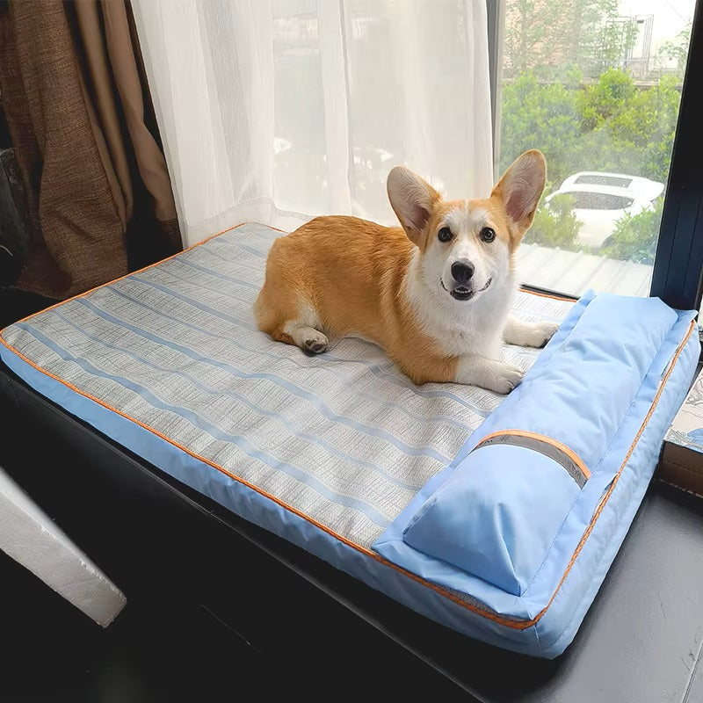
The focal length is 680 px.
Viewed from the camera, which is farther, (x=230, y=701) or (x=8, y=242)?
(x=8, y=242)

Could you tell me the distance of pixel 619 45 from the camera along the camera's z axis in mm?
1552

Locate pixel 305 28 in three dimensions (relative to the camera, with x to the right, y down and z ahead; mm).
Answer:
(-125, -872, 1844)

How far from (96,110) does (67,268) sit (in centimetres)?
49

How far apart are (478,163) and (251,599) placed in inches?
43.8

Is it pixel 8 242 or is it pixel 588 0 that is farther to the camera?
pixel 8 242

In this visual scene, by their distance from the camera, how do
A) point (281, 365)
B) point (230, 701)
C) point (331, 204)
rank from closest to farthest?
point (230, 701), point (281, 365), point (331, 204)

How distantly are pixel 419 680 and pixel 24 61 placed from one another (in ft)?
6.26

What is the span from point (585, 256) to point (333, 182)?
0.72 metres

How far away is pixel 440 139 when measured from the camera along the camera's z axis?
1706 mm

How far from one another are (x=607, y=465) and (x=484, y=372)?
1.03 ft

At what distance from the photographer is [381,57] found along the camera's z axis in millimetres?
1695

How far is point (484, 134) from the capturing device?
162 centimetres

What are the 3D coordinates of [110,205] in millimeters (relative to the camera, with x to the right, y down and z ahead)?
(-742, -450, 2100)

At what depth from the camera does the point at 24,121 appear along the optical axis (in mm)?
2062

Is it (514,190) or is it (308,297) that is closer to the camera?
(514,190)

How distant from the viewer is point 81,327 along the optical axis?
1721 millimetres

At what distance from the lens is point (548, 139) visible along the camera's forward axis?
176cm

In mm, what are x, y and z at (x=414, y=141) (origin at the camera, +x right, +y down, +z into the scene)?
(160, -534, 1740)

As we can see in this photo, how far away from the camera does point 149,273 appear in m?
1.96

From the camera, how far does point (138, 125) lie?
2072 mm

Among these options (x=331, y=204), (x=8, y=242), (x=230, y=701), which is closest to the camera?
(x=230, y=701)

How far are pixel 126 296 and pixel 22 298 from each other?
1.69 ft
